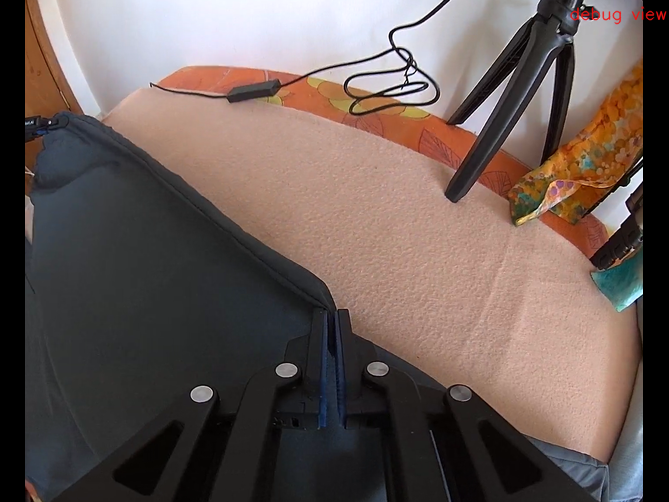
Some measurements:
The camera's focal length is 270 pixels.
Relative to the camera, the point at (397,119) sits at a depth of 24.7 cm.
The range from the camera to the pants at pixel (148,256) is 16.1 cm.
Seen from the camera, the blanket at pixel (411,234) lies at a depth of 17.9 cm.
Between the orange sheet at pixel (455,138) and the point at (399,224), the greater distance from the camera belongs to the orange sheet at pixel (455,138).
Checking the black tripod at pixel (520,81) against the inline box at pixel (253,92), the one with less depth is the black tripod.
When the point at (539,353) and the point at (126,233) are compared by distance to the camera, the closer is the point at (539,353).
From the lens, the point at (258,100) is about 26.7 cm away.
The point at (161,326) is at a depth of 14.0 cm.
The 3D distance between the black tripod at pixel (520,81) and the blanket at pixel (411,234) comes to 13.7 cm.
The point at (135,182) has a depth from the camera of 19.1 cm.
